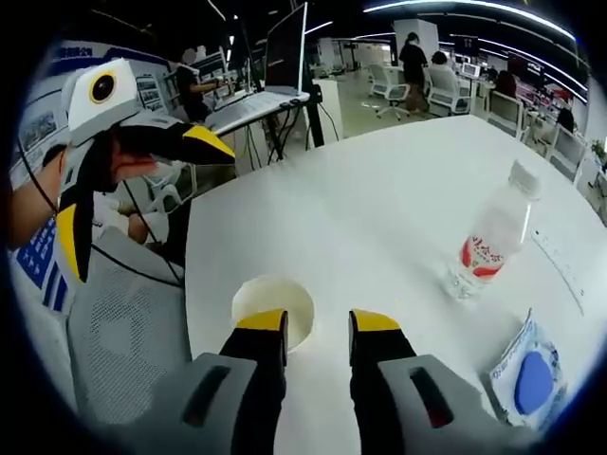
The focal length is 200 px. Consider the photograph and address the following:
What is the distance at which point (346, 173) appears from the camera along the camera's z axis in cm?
39.6

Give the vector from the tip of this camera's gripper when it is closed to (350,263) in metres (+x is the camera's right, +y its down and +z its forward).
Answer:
(0.035, 0.001, 0.124)

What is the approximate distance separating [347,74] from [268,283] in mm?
5605

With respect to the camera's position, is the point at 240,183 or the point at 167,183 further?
the point at 167,183

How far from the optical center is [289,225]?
319 millimetres

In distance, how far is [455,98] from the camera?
1.74 m

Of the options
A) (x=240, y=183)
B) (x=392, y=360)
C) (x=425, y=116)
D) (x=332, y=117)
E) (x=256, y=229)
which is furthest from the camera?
(x=425, y=116)

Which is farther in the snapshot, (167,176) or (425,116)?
(425,116)

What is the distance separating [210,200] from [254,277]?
253mm

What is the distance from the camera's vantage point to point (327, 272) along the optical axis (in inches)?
9.80

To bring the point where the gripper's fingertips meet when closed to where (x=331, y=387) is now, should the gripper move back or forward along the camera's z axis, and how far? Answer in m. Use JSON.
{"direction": "forward", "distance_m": 0.021}

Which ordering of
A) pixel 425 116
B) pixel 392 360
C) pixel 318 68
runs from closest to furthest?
pixel 392 360
pixel 425 116
pixel 318 68

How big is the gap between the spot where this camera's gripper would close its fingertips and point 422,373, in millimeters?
85

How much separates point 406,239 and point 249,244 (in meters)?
0.24

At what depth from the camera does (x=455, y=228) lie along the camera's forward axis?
10.04 inches

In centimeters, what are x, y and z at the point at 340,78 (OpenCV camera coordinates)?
(67.7, -377.4, 430.9)

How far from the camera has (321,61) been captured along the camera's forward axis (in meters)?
3.79

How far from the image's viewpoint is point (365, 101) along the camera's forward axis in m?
3.24

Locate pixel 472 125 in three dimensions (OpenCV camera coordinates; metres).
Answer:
(0.640, -0.384, 0.550)

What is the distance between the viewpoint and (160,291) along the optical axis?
21.2 centimetres

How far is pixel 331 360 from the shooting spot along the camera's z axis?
17.1 cm

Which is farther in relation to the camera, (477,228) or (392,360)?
(477,228)

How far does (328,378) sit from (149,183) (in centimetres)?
141.4

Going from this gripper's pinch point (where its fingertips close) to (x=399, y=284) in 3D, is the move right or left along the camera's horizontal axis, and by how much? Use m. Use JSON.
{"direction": "right", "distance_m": 0.092}

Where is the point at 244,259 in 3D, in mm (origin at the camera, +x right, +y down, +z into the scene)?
(-105, 58, 284)

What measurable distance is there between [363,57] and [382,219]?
5.43 metres

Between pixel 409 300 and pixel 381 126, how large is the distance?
271.4 centimetres
